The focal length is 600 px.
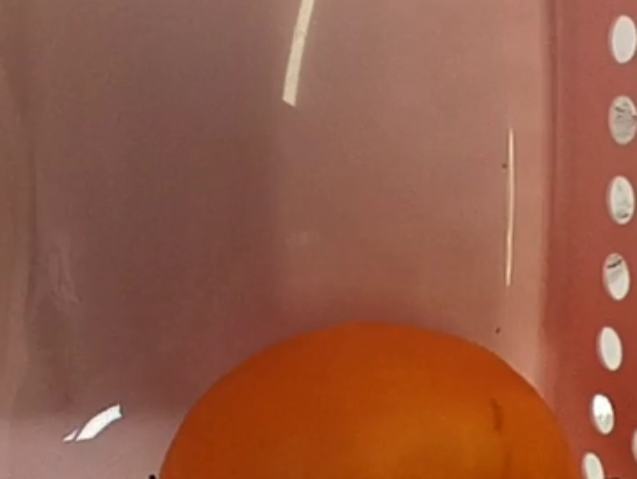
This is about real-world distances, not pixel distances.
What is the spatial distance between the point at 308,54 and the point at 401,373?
6.1 cm

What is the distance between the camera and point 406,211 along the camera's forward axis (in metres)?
0.12

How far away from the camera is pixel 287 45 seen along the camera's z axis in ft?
0.36

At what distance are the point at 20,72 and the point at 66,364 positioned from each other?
2.36 inches

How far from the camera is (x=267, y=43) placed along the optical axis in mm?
108

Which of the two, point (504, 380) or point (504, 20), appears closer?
point (504, 380)

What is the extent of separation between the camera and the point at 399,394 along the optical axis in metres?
0.08

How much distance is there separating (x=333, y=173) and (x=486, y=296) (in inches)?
1.64

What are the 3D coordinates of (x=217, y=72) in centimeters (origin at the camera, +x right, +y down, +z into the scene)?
(-1.9, -3.1, 10.9)

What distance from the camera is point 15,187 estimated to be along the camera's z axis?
0.360 feet

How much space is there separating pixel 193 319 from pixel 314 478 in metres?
0.05

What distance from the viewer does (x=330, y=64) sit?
0.11 m

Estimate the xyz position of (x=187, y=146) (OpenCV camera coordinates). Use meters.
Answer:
(-0.025, -0.017, 0.111)

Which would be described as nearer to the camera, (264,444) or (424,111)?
(264,444)

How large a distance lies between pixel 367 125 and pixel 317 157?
0.037 feet

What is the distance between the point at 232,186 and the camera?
0.11 meters

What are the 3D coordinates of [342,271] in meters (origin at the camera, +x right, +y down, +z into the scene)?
(0.005, 0.006, 0.119)

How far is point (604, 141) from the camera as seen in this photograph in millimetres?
103

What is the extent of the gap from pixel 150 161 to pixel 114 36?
0.03 metres

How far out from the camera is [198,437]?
85 mm

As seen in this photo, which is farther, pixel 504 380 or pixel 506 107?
pixel 506 107
